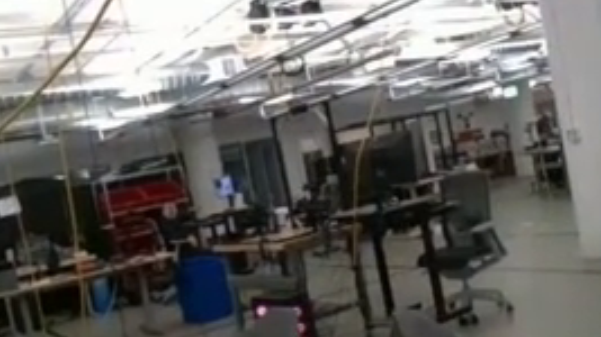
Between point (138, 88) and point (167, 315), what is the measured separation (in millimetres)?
2023

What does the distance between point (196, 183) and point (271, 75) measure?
102.8 centimetres

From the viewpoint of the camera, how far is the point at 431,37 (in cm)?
581.5

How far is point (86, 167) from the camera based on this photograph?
5586 millimetres

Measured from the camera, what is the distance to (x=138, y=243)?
225.16 inches

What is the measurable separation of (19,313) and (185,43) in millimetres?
2410

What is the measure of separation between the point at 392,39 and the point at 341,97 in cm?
59.9

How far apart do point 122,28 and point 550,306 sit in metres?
3.689

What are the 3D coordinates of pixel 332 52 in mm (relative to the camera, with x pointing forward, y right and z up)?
(5758, 238, 892)

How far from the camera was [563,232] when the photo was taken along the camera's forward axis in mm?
6265

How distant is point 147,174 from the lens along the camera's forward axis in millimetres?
5725

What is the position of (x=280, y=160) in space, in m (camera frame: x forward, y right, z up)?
(5.811, -0.166, 0.056)

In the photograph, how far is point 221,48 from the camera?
5.623m

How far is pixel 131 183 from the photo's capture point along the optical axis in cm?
569.8

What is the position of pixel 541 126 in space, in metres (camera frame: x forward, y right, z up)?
(6.123, 1.979, 0.335)

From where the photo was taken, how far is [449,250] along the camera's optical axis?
17.820 ft

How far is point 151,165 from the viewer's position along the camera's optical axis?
5727 mm
